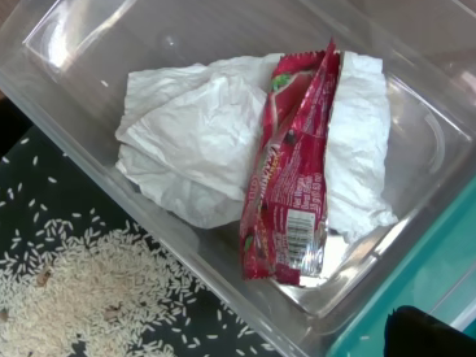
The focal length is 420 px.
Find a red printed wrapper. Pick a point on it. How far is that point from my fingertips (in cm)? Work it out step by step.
Where the fingertips would meet: pixel (182, 323), depth ≈ 9.5 cm
Red printed wrapper: pixel (284, 207), depth ≈ 24.0 cm
Ahead = object depth − fingertip depth = 24.0 − 9.5 = 14.5 cm
Right of the fingertips ≈ 5.6 cm
Down from the fingertips ≈ -1.5 cm
Total distance = √(ahead² + right² + down²) = √(14.5² + 5.6² + (-1.5)²) = 15.6 cm
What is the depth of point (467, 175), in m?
0.27
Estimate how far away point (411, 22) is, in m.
0.25
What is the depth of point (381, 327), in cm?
27.4
